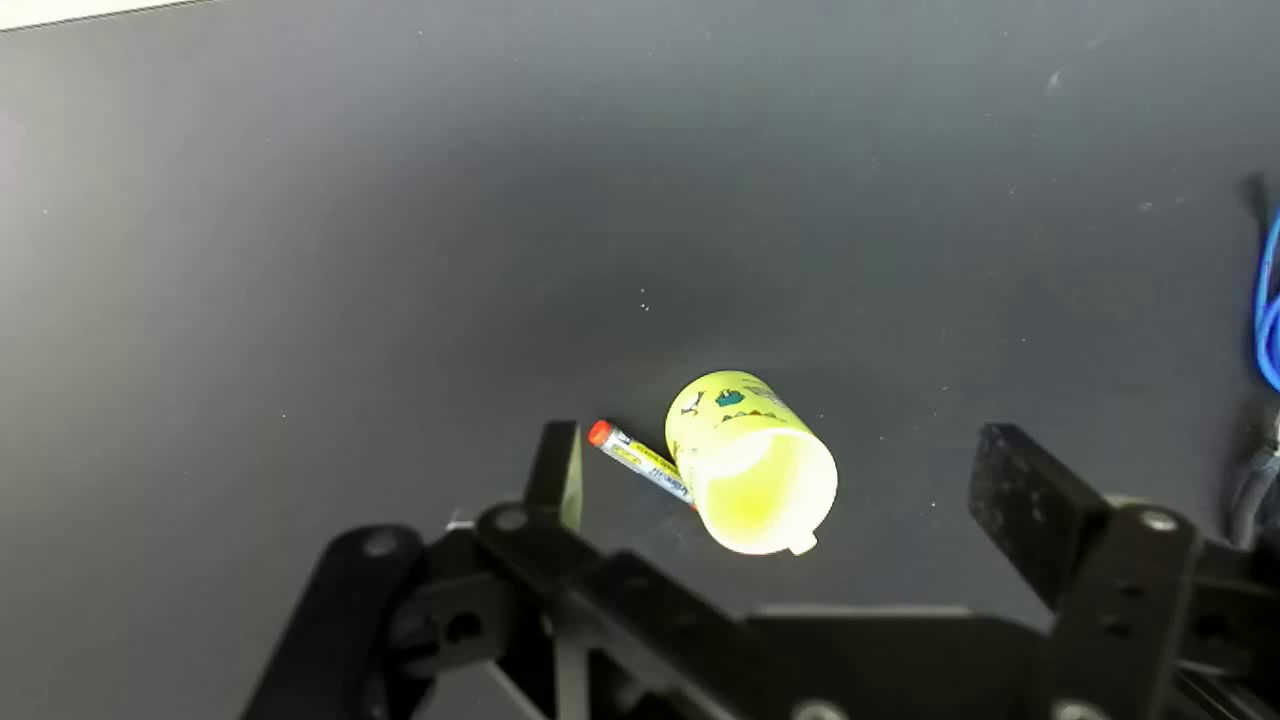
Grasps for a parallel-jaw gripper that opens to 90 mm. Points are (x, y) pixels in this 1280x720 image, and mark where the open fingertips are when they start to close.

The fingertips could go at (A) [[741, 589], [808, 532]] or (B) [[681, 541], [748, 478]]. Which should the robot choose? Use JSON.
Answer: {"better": "B", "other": "misses"}

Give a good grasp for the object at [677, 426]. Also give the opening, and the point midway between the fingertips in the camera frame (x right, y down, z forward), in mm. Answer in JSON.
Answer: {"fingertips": [[678, 493], [787, 398]], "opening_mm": 90, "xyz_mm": [55, 51, 455]}

